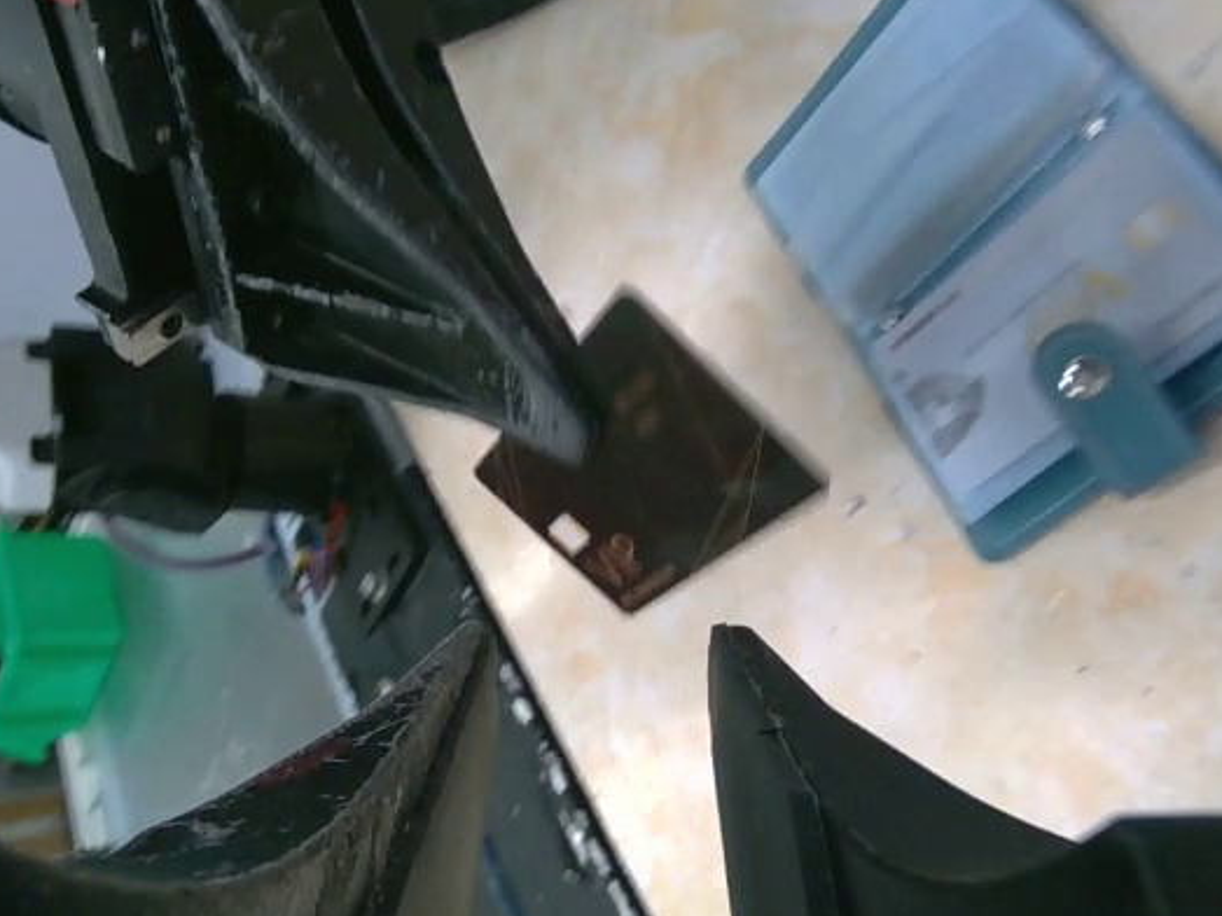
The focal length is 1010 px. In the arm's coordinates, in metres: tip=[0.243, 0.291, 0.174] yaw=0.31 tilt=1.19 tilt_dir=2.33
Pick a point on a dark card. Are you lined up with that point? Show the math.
Dark card: at (692, 477)
Going straight down, the gripper lands at: (1069, 636)
Gap right in the picture ≈ -0.034 m
Gap up in the picture ≈ 0.033 m
Picture right, in the arm's axes = (cos(yaw), sin(yaw)) = (cos(0.31), sin(0.31)) = (0.952, 0.305)
Picture up, in the arm's axes = (-sin(yaw), cos(yaw)) = (-0.305, 0.952)
Move = gap right · picture right + gap up · picture up = -0.034 · (0.952, 0.305) + 0.033 · (-0.305, 0.952) = (-0.042, 0.021) m
Goal = tip + move = (0.243, 0.291) + (-0.042, 0.021) = (0.201, 0.312) m
Distance to move = √((-0.042)² + 0.021²) = 0.047 m
Lined up (within 0.02 m)? 0.047 ≥ 0.02, so no
